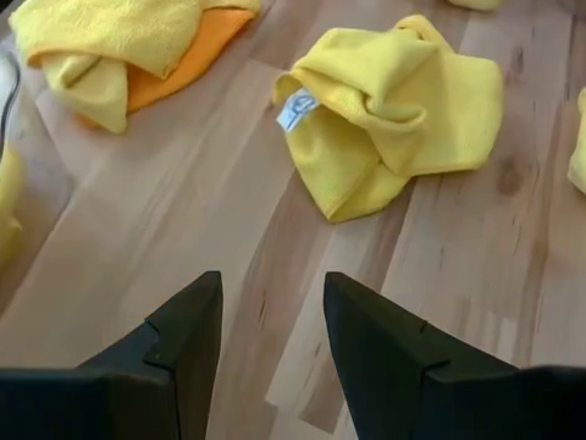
With the gripper opened to 5 cm, will the yellow microfiber towel located at (398, 122) fit between the fingers? Yes or no?
=> no
Quick question, how long is the yellow microfiber towel located at (398, 122), in cm?
=> 17.3 cm
